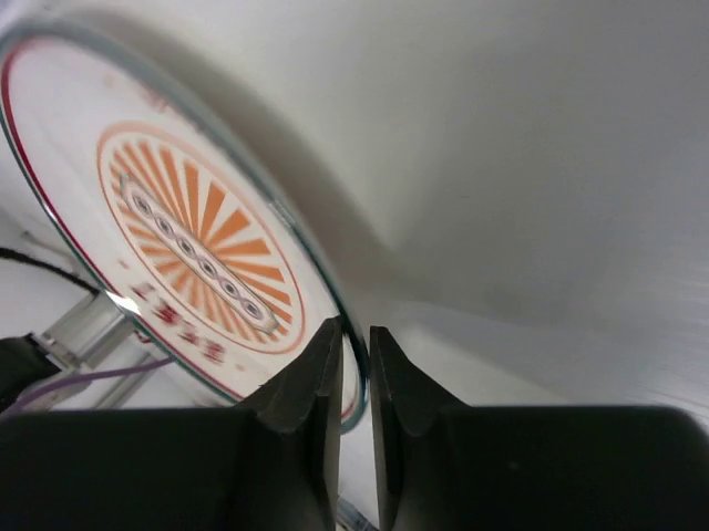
[request] please estimate depth for pixel (525, 256)
Report lengths in inches. Reply in plain English.
[reply] 4.0 inches.
[request] which one closer to camera, pixel (633, 299) or pixel (243, 292)? Reply in plain English.
[reply] Going with pixel (633, 299).
[request] the depth at pixel (239, 55)? Report lengths in inches. Reply in plain English.
[reply] It's roughly 4.3 inches from the lens.
